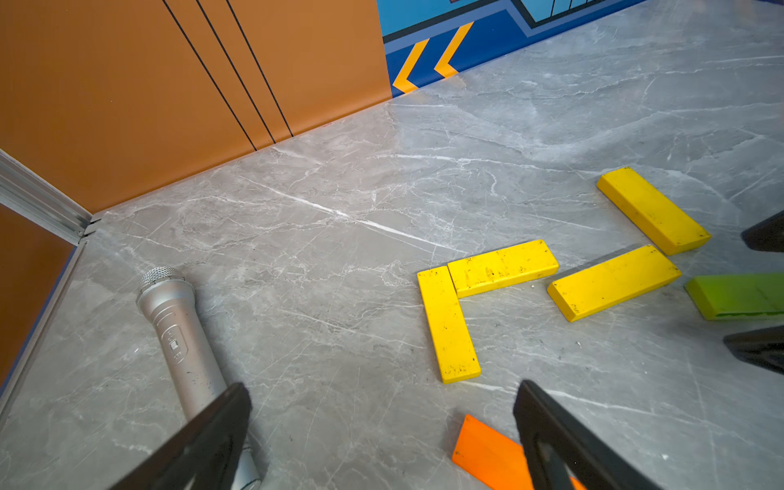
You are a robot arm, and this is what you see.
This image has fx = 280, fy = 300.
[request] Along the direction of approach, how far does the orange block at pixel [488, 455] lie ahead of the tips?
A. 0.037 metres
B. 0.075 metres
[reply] A. 0.037 metres
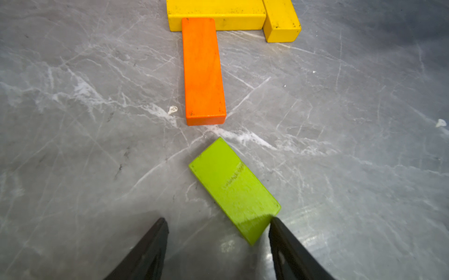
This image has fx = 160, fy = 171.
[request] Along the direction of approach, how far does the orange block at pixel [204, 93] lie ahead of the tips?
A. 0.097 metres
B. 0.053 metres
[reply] B. 0.053 metres
